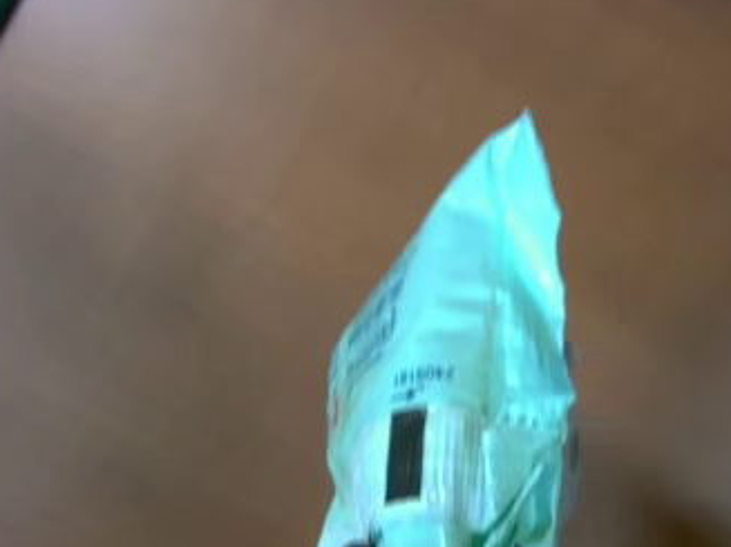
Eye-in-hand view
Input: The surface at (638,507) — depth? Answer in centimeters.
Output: Approx. 28.8 cm.
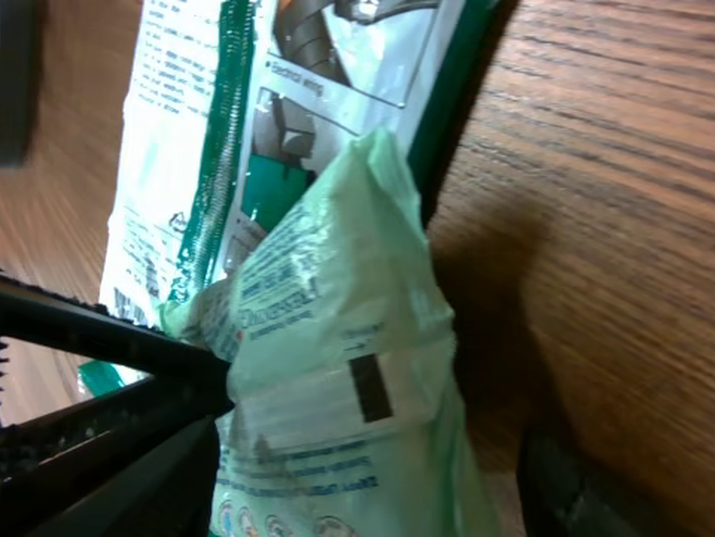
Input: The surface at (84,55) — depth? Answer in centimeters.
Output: Approx. 26.4 cm.
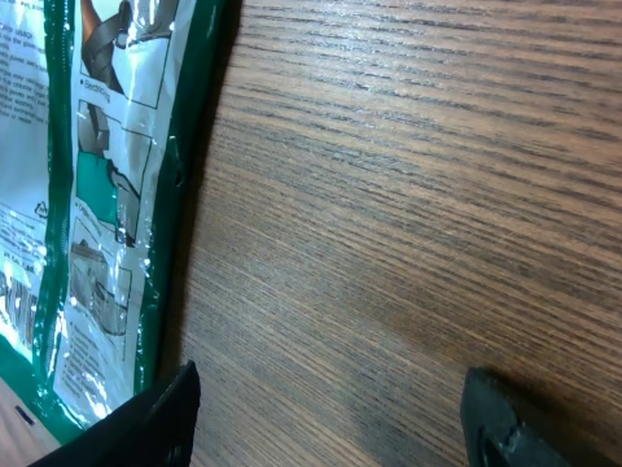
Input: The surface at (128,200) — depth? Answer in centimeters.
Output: Approx. 14.6 cm.
